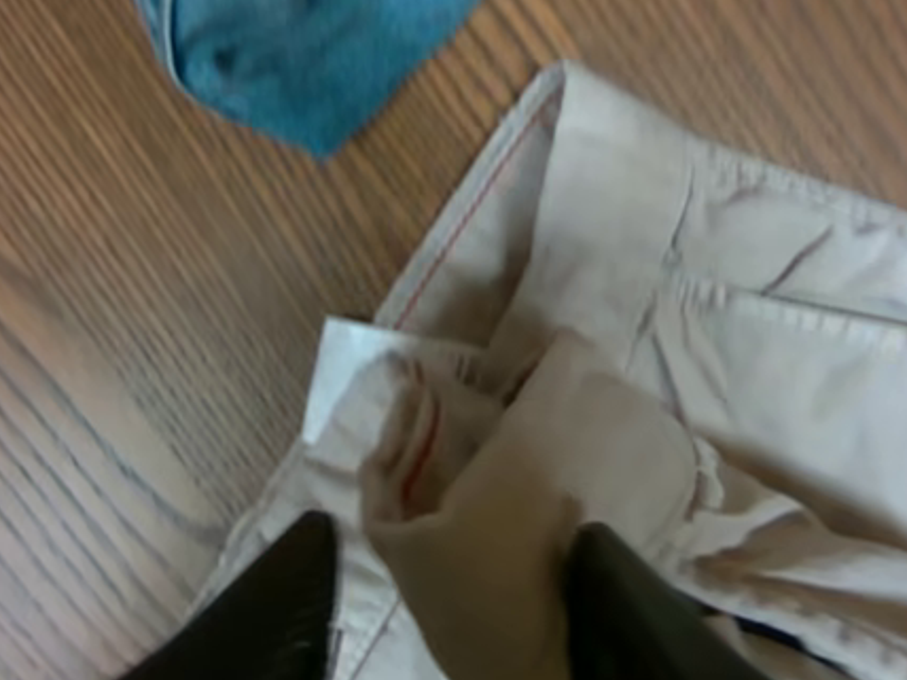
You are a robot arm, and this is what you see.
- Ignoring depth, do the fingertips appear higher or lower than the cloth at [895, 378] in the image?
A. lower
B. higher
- A
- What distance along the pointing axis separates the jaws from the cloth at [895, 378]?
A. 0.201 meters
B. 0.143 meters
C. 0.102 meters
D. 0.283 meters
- C
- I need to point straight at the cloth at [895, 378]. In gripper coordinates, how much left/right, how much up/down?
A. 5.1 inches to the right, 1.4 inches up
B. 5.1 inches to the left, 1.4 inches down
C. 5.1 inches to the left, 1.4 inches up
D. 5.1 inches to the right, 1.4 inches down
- D
